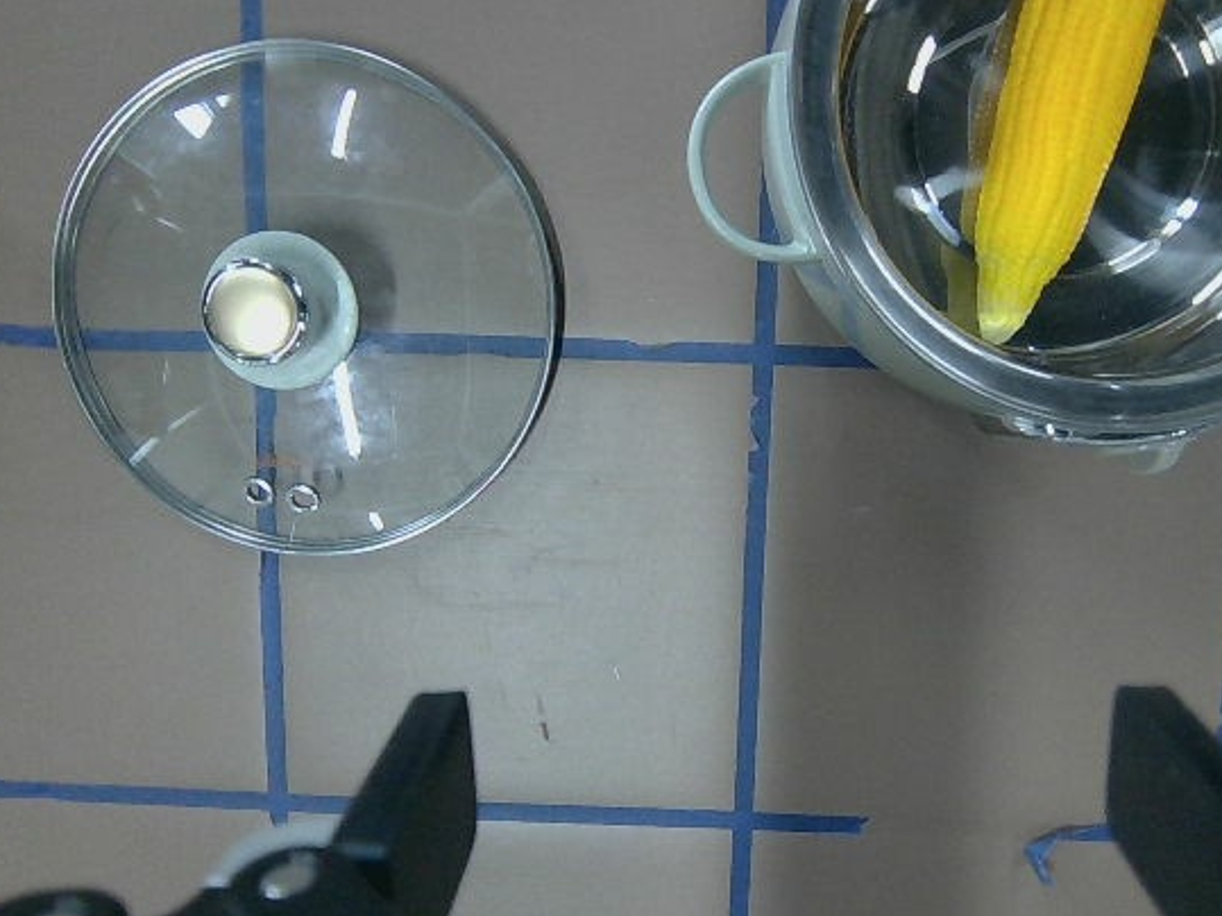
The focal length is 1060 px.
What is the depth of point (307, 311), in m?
0.439
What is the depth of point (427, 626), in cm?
52.4
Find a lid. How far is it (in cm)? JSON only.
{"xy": [422, 264], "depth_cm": 49.6}
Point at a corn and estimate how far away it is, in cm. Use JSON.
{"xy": [1066, 103], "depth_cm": 39.6}
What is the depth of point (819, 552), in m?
0.515
